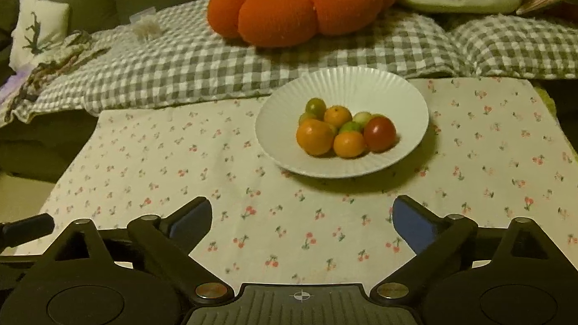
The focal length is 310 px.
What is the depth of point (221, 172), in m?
0.381
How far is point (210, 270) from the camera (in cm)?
27.7
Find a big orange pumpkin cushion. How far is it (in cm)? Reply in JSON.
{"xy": [296, 1], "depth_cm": 44.7}
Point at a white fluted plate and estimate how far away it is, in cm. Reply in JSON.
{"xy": [356, 88], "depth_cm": 43.7}
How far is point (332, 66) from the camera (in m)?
0.480
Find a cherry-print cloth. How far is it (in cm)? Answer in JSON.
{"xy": [494, 158], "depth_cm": 31.8}
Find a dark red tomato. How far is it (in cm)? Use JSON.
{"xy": [379, 132], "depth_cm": 32.5}
